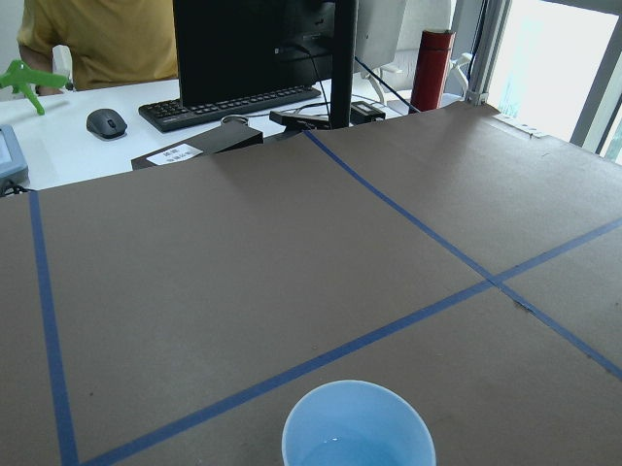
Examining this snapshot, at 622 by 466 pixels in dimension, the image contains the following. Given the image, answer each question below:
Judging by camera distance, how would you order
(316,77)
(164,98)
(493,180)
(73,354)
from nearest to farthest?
(73,354), (493,180), (316,77), (164,98)

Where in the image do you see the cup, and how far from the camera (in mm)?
(359,432), 273 mm

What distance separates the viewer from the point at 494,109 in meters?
0.885

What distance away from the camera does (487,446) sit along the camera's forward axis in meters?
0.316

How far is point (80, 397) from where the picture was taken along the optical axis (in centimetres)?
33.4

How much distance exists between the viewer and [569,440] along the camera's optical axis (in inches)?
12.69

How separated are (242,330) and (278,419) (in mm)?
93

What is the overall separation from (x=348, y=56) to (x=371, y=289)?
49.5cm

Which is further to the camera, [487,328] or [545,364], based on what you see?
[487,328]

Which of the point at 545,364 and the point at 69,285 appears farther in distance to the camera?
the point at 69,285

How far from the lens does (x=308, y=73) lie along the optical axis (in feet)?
2.769

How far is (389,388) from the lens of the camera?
352 millimetres

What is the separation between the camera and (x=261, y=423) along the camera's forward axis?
0.323m

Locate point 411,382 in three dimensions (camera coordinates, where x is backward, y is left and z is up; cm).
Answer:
(-35.8, -8.0, -12.1)

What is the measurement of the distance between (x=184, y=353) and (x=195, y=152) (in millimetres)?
446

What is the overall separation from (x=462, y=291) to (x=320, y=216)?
7.53 inches

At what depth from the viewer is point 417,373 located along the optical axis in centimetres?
36.6

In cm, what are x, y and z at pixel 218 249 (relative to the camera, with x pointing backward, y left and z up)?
(-49.1, 10.2, -1.9)

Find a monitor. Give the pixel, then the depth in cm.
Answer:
(262, 49), 75.7 cm
